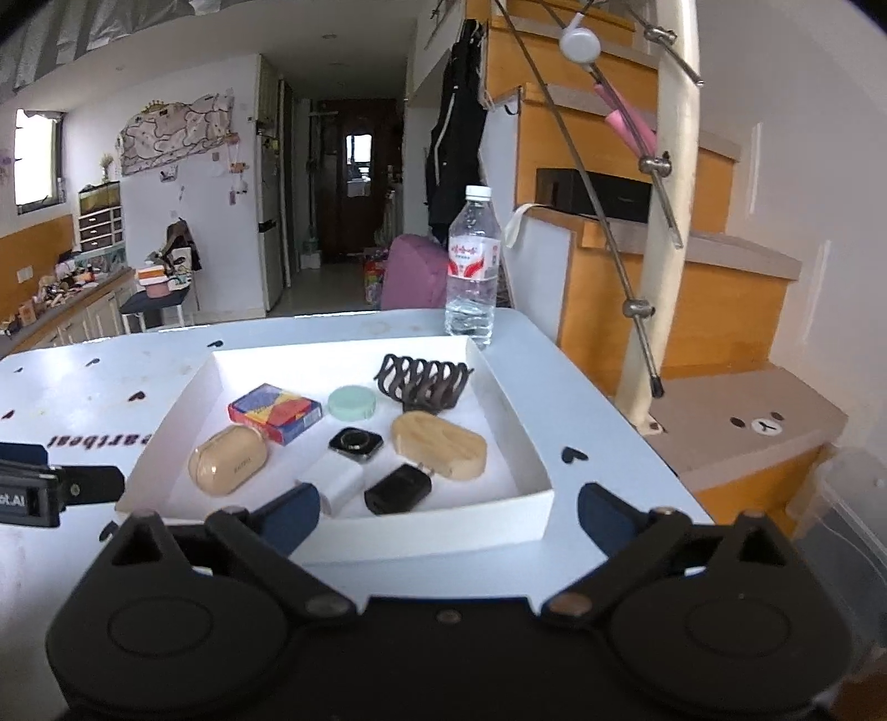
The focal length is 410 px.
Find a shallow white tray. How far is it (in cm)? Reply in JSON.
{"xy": [504, 435], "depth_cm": 36.8}
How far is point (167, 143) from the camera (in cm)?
198.2
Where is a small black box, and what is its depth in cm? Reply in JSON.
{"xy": [398, 490], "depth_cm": 29.7}
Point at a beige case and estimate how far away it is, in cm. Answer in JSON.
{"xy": [229, 459], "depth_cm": 29.3}
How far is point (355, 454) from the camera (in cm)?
34.7
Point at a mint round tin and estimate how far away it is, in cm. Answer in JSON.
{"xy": [352, 402], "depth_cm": 41.3}
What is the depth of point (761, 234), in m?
0.718
